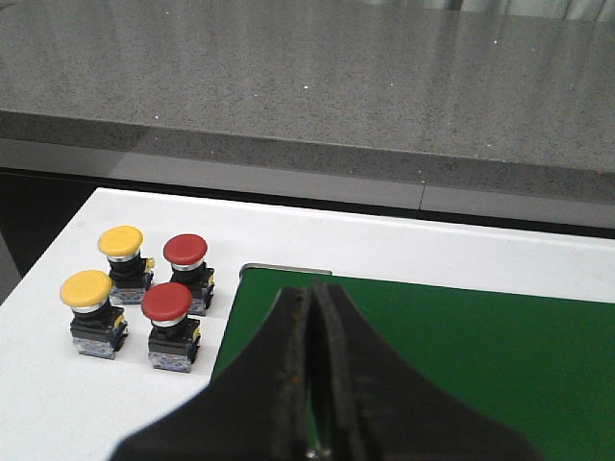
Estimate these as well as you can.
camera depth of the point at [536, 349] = 13.9 inches
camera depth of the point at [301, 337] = 3.5 inches
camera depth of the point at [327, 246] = 21.2 inches
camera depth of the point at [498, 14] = 39.3 inches
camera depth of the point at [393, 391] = 2.7 inches
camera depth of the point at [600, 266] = 20.8 inches
